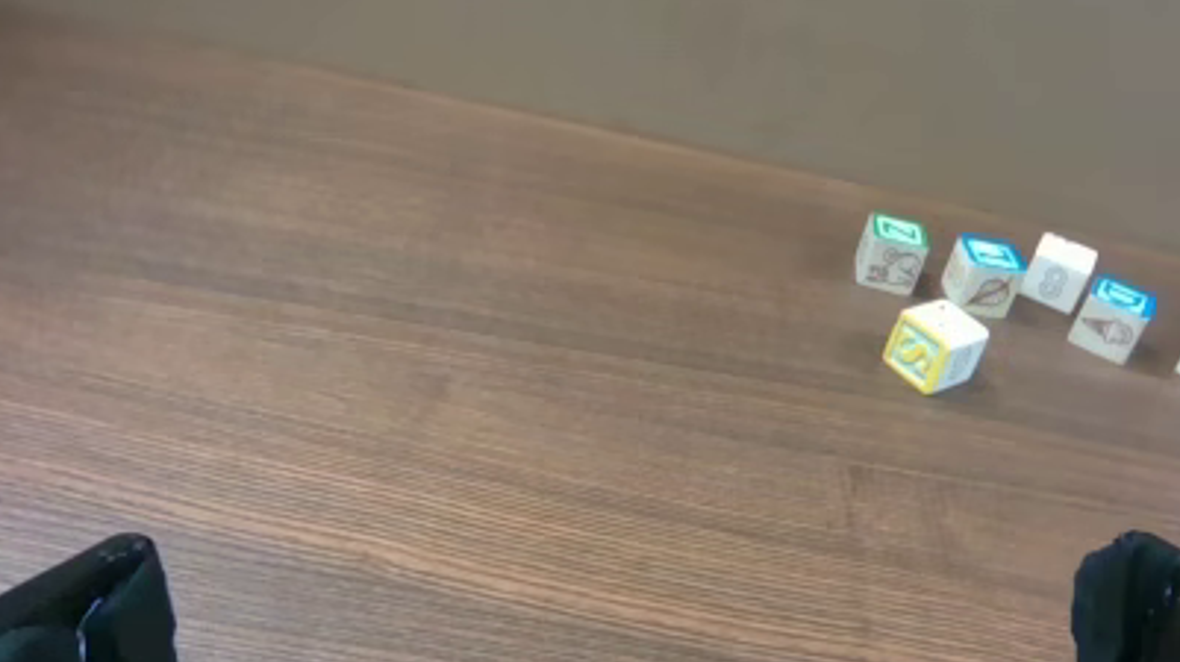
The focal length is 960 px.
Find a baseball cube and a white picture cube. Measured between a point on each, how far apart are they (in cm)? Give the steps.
Baseball cube: at (890, 260), depth ~ 50.1 cm
White picture cube: at (981, 278), depth ~ 49.6 cm
Offset across the image ~ 4.7 cm
Depth offset = 50.1 - 49.6 = 0.5 cm
Distance = sqrt(offset across the image**2 + depth offset**2) = sqrt(4.7**2 + 0.5**2) = 4.7 cm
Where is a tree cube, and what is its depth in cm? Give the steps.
Pixel: (937, 345)
Opposite edges: (909, 383), (961, 309)
Apparent span = sqrt((961 - 909)**2 + (383 - 309)**2) = 90 px
Physical span ~ 4.2 cm
Distance = focal length * physical span / apparent span = 960 * 4.2 / 90 = 44.8 cm
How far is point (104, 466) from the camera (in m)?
0.309
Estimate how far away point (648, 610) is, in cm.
30.2
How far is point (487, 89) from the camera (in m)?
0.620
